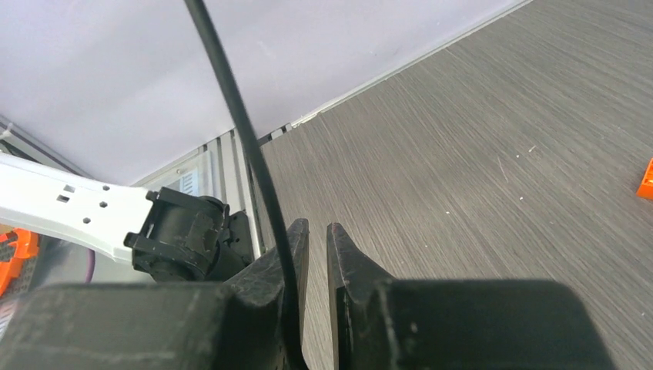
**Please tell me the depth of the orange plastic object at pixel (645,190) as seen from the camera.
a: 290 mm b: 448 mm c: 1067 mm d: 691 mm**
a

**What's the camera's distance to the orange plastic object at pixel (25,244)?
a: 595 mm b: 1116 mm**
a

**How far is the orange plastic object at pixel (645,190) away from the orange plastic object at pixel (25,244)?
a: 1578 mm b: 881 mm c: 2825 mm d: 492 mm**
b

